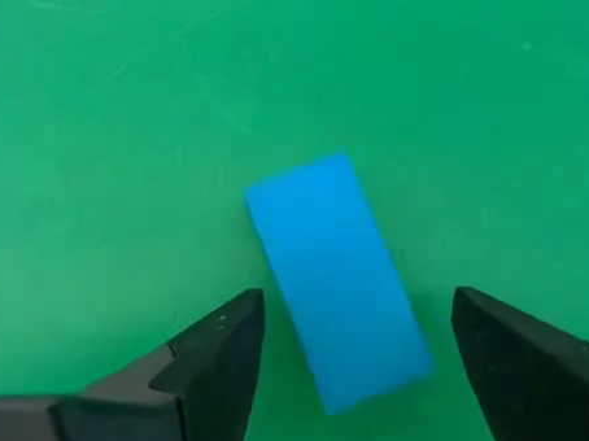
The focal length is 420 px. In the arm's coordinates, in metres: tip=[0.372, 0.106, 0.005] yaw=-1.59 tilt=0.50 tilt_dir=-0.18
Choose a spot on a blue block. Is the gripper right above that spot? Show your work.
Blue block: at (339, 278)
Spot straight below the gripper: (356, 310)
Gap right in the picture ~ -0.005 m
Gap up in the picture ~ 0.008 m
Picture right, in the arm's axes = (cos(yaw), sin(yaw)) = (cos(-1.59), sin(-1.59)) = (-0.019, -1.000)
Picture up, in the arm's axes = (-sin(yaw), cos(yaw)) = (1.000, -0.019)
Move = gap right * picture right + gap up * picture up = -0.005 * (-0.019, -1.000) + 0.008 * (1.000, -0.019) = (0.008, 0.005) m
Target = tip + move = (0.372, 0.106) + (0.008, 0.005) = (0.380, 0.111) m
Distance to move = sqrt(0.008**2 + 0.005**2) = 0.009 m
Lined up (within 0.02 m)? 0.009 < 0.02, so yes
